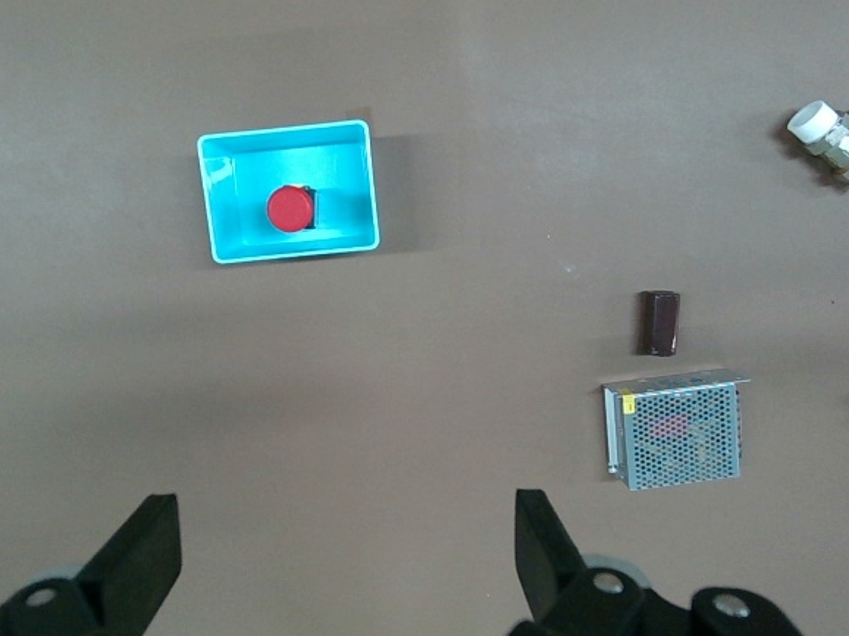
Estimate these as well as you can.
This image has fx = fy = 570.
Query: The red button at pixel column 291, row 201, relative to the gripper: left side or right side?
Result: left
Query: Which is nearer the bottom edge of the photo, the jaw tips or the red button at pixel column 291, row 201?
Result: the jaw tips
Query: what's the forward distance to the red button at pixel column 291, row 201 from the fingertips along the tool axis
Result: roughly 31.5 centimeters
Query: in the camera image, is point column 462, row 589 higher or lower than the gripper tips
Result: lower
